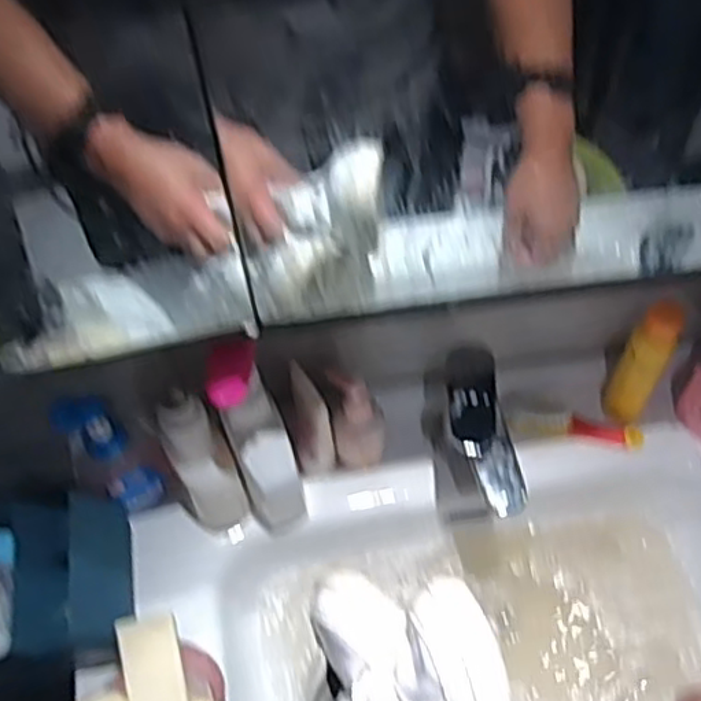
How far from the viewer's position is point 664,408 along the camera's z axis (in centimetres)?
91.4

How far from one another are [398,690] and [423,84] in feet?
2.485

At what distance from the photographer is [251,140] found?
91.0cm

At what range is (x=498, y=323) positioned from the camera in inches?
34.52

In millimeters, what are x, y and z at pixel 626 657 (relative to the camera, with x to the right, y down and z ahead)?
(304, 339, 849)

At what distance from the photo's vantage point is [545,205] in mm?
984

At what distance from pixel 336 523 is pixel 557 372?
0.296 m

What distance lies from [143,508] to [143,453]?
0.055 metres

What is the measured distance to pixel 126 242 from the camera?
4.203 feet

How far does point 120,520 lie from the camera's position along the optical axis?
830 mm

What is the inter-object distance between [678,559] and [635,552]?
48 mm

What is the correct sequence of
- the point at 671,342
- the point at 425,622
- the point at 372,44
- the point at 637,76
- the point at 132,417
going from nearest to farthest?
the point at 425,622 → the point at 671,342 → the point at 132,417 → the point at 372,44 → the point at 637,76

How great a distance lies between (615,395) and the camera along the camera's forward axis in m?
0.886

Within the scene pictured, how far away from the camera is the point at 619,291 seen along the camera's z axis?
2.828 feet

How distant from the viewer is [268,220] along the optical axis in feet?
2.953

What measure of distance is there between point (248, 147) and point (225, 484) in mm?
347

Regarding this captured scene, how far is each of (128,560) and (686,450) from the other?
59.7 cm

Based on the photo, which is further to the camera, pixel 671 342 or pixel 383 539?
pixel 383 539

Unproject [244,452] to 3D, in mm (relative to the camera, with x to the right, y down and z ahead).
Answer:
(-95, 94, 762)

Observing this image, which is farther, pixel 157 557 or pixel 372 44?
pixel 372 44

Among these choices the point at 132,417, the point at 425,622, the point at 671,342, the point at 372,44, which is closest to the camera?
the point at 425,622

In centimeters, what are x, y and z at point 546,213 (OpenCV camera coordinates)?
(23.4, -16.0, 98.5)

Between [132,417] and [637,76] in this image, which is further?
[637,76]
